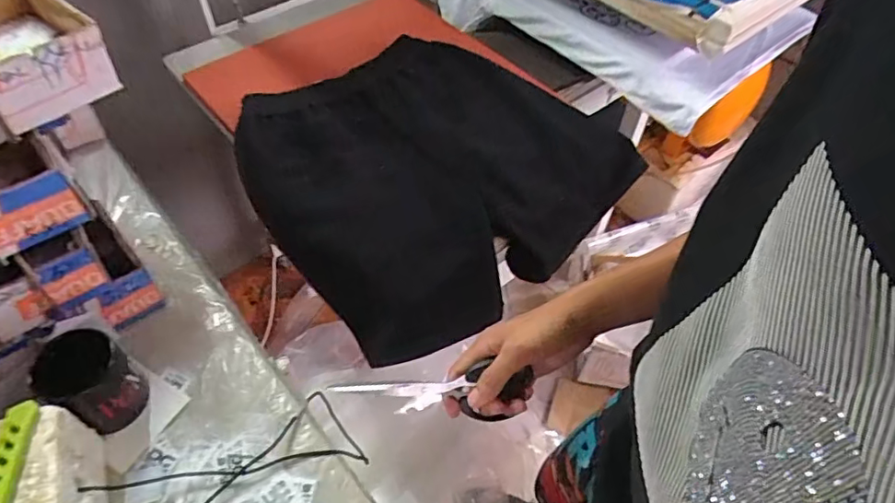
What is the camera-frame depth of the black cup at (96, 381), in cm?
60.9
